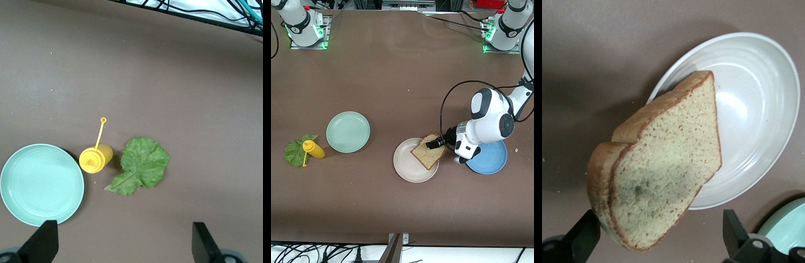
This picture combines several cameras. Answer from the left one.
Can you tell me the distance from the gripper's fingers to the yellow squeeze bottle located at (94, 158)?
The distance separating the yellow squeeze bottle located at (94, 158) from the fingertips is 25.9 centimeters.
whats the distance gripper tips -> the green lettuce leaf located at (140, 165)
The separation between the fingertips and the green lettuce leaf located at (140, 165) measures 38.5 centimeters.
